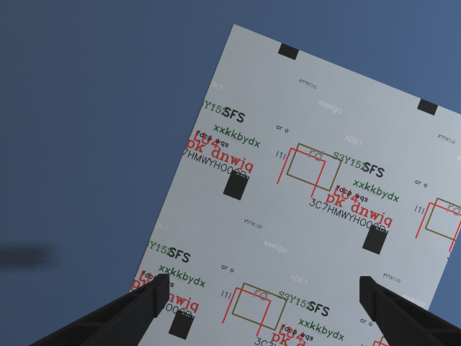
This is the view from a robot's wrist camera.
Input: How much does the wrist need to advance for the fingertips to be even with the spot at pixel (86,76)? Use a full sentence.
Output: Along the tool axis, the spot at pixel (86,76) sits beyond the tool tip by 7.6 cm.
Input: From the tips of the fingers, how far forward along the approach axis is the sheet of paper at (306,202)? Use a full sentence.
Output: The forward distance from the fingertips along the gripper's pointing direction to the sheet of paper at (306,202) is 8.0 cm.
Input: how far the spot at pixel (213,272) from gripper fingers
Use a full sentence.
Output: Distance from the claw tips to the spot at pixel (213,272) is estimated at 8.7 cm.
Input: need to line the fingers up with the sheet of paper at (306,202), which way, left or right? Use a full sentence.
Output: The sheet of paper at (306,202) is positioned to the gripper's right.
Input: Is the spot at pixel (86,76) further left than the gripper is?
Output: Yes
